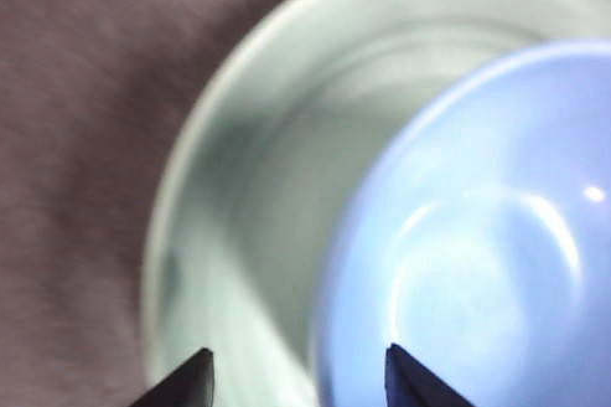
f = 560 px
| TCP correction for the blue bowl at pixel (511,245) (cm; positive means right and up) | (6.6, 0.3) |
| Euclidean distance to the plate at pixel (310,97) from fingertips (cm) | 7.9 |
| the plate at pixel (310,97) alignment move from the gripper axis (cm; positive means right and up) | (0.2, 4.9) |
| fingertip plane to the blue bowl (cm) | 6.2 |
